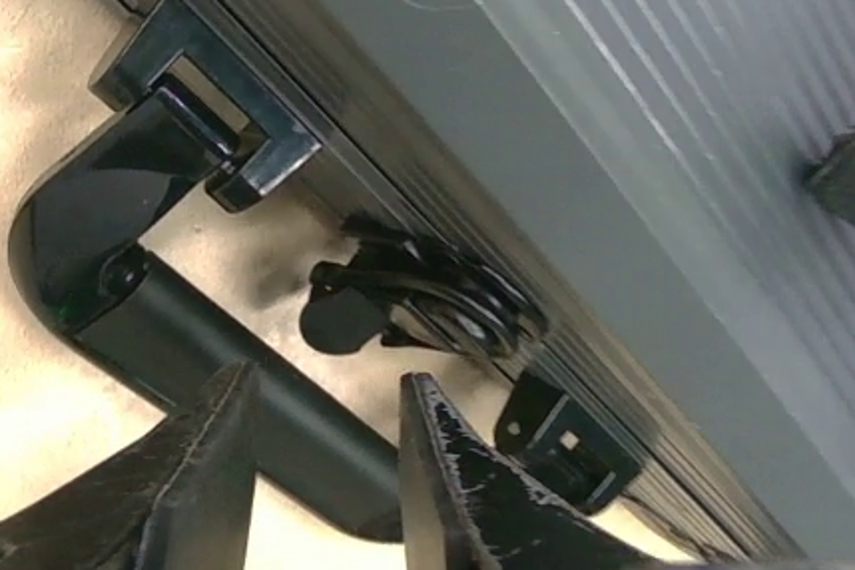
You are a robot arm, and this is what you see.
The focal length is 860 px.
Prompt: So is the latch @ (214, 110) left of the fingers, or right of them?
Response: left

Prompt: right of the claw: the handle @ (152, 309)?
Response: no

Prompt: please estimate depth for the latch @ (214, 110)
Response: about 5.8in

